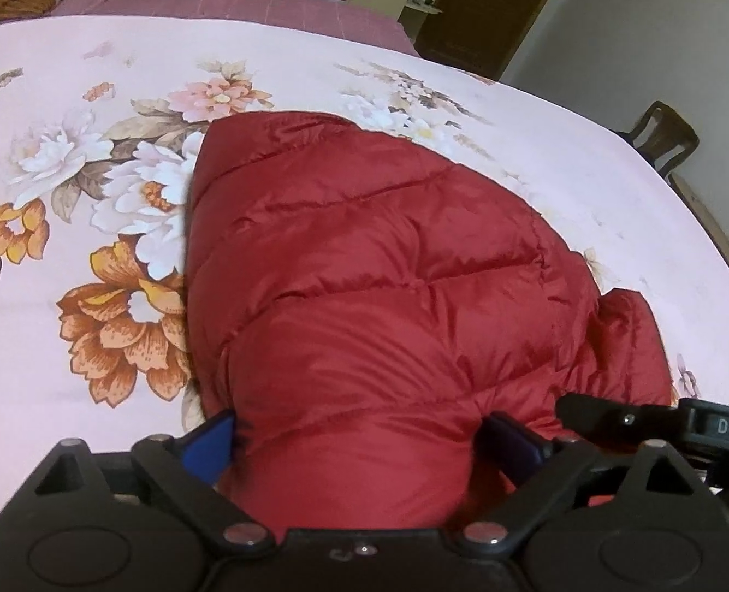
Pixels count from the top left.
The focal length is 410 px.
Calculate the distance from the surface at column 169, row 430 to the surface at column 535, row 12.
3456 mm
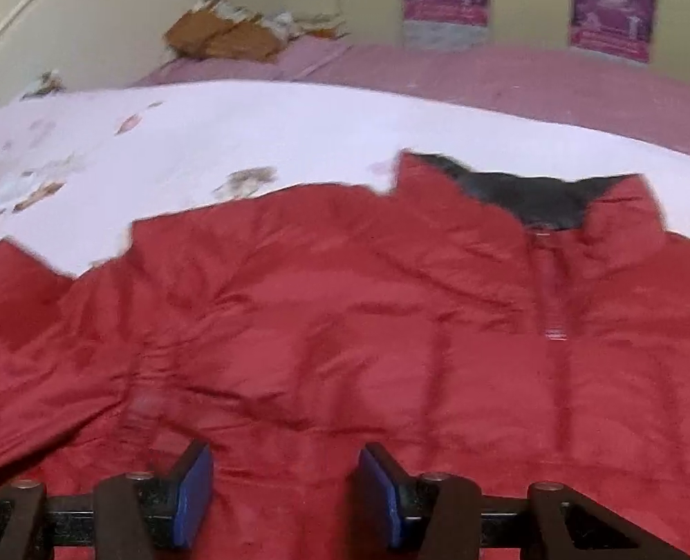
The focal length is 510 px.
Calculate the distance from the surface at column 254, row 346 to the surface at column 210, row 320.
28 mm
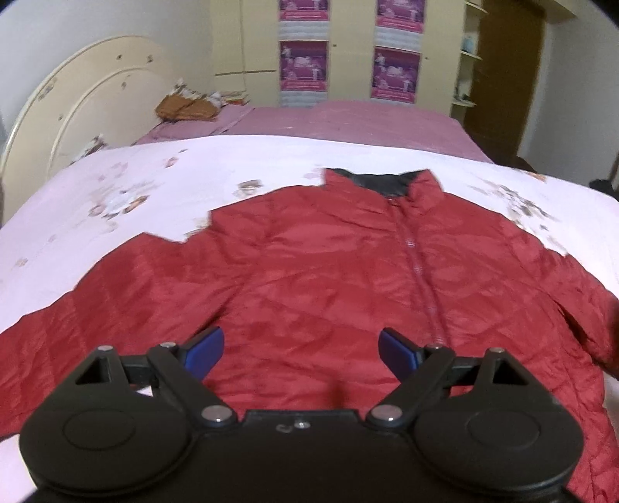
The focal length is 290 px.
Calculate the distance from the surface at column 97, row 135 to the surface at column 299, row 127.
990 mm
